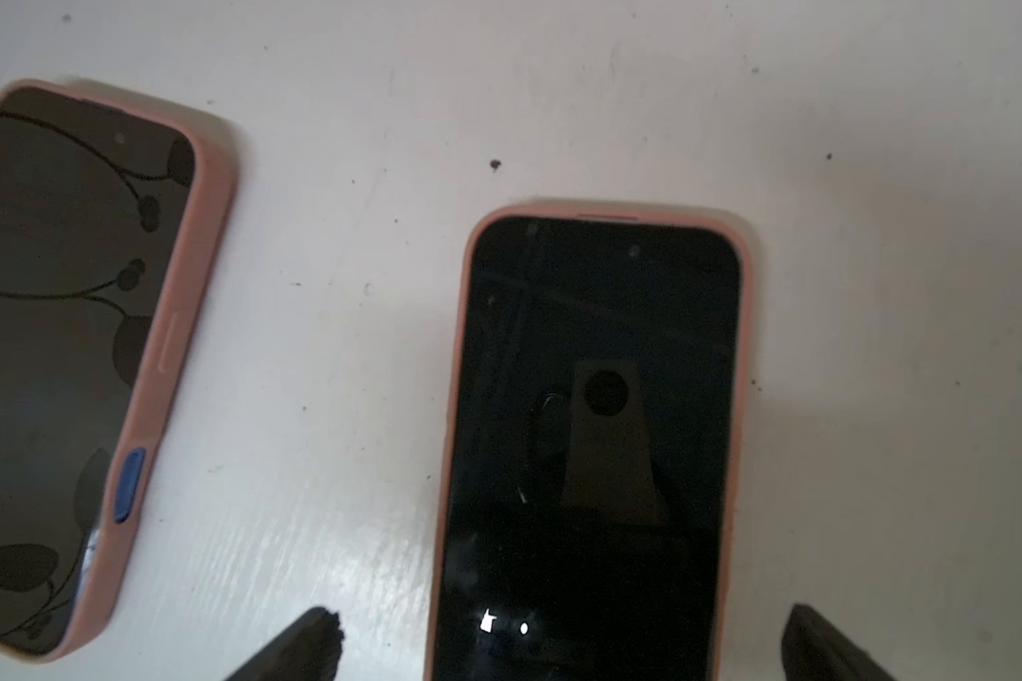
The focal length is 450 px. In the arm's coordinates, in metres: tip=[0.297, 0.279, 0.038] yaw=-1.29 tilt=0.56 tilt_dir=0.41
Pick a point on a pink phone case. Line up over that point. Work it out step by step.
Pink phone case: pixel (107, 553)
Spot straight below the gripper: (560, 597)
Error right in the image ≈ -0.130 m
Error up in the image ≈ 0.007 m
Image right, in the arm's axes = (cos(yaw), sin(yaw)) = (cos(-1.29), sin(-1.29)) = (0.277, -0.961)
Image up, in the arm's axes = (-sin(yaw), cos(yaw)) = (0.961, 0.277)
Move = error right × image right + error up × image up = -0.130 × (0.277, -0.961) + 0.007 × (0.961, 0.277) = (-0.029, 0.127) m
Goal = tip + move = (0.297, 0.279) + (-0.029, 0.127) = (0.268, 0.406) m
Length of the move = √((-0.029)² + 0.127²) = 0.130 m
Lined up to begin with (within 0.02 m)? 0.130 ≥ 0.02, so no
